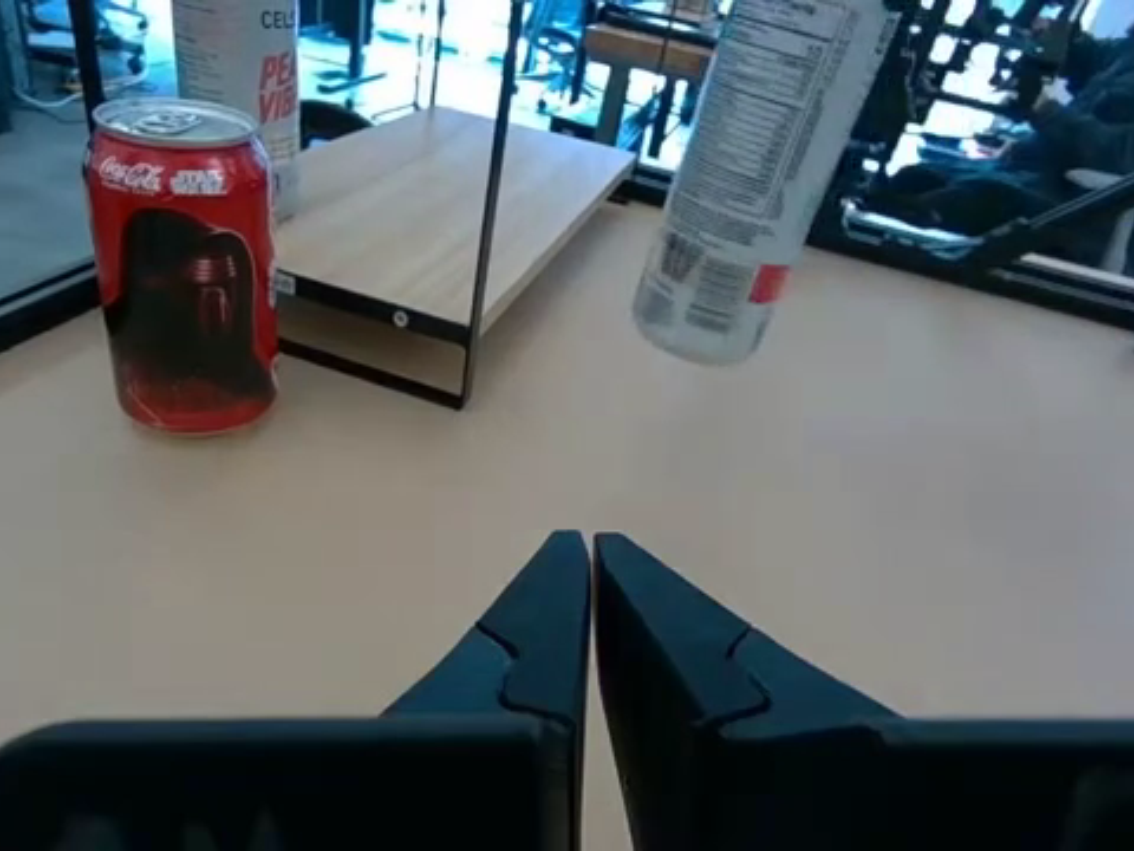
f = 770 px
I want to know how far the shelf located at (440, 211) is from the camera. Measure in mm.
Estimated at 473 mm.
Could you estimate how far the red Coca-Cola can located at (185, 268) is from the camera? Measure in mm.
Estimated at 270 mm.
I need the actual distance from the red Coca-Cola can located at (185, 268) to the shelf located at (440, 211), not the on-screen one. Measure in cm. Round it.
I'd say 23 cm.
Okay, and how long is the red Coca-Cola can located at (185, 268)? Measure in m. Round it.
My estimate is 0.13 m.
